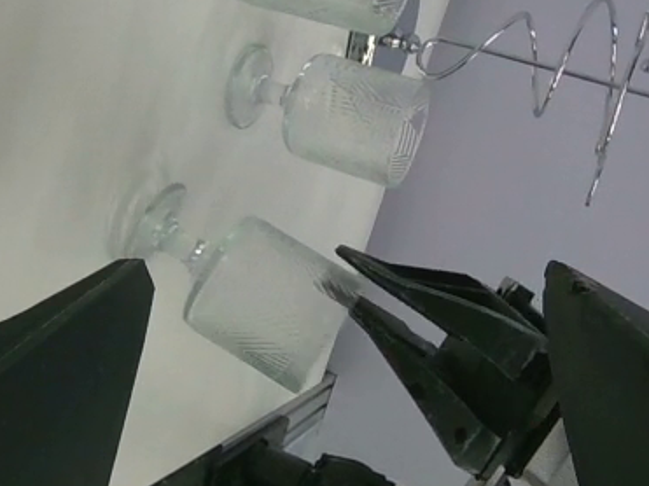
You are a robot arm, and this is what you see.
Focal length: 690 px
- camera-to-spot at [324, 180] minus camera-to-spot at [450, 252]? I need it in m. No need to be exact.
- Roughly -0.31 m.
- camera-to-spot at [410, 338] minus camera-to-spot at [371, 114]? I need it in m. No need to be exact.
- Roughly -0.06 m.
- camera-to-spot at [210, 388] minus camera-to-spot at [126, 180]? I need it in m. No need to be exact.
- Roughly 0.21 m.
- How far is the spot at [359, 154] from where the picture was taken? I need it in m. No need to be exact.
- 0.40 m.
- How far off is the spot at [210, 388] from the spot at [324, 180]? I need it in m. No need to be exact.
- 0.22 m
